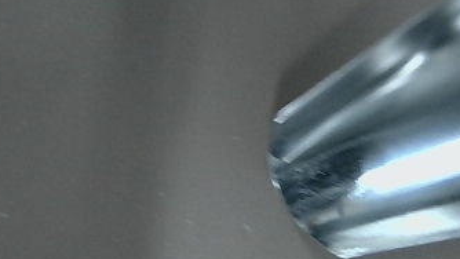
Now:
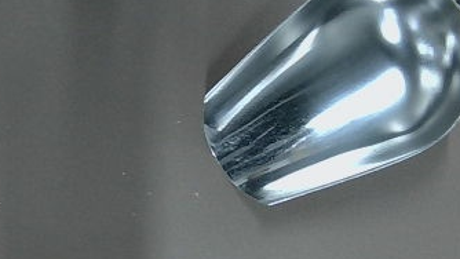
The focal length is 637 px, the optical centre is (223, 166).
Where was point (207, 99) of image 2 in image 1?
[276, 119]
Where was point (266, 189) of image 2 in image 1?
[336, 235]
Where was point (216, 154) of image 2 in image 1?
[280, 186]
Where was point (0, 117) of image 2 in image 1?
[16, 109]
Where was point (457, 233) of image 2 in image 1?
out of view
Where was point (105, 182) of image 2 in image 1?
[136, 202]
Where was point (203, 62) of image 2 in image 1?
[274, 69]
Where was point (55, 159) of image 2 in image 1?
[79, 167]
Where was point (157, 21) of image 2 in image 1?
[223, 11]
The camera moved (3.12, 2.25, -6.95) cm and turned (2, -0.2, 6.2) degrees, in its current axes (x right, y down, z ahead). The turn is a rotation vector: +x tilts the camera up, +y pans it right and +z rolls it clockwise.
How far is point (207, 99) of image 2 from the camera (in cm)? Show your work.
Same point in image 1: (276, 119)
Lens distortion: small
Corrected for the turn = (276, 119) rotated by (-2, 0.2, -6.2) degrees = (274, 136)
Disparity in x = 274 - 207 = 67 px
Pixels from centre = 274 - 223 = 51 px
Depth = (focal length × move right - pixels from centre × move ahead) / disparity = (637 × 3.12 - 51 × (-6.95)) / 67 = (1987.44 - (-354.45)) / 67 = 2341.89 / 67 = 35.0 cm
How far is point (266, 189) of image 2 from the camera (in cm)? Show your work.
Same point in image 1: (336, 235)
Lens distortion: small
Corrected for the turn = (336, 235) rotated by (-2, 0.2, -6.2) degrees = (347, 245)
Disparity in x = 347 - 266 = 81 px
Pixels from centre = 347 - 223 = 124 px
Depth = (focal length × move right - pixels from centre × move ahead) / disparity = (637 × 3.12 - 124 × (-6.95)) / 81 = (1987.44 - (-861.8)) / 81 = 2849.24 / 81 = 35.2 cm
